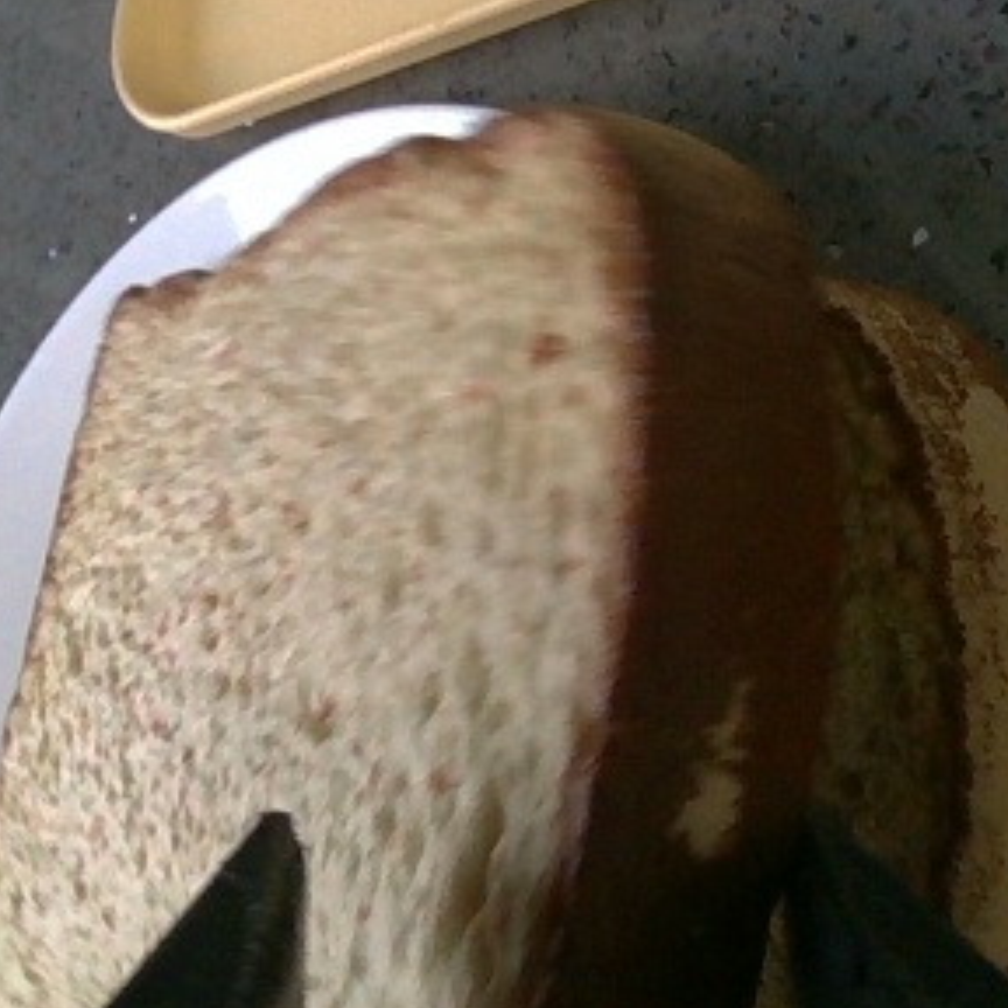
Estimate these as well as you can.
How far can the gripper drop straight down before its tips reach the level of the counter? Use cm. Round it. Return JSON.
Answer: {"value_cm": 9}
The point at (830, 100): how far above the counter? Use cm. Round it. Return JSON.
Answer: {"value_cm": 0}
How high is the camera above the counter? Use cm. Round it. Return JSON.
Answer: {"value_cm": 18}
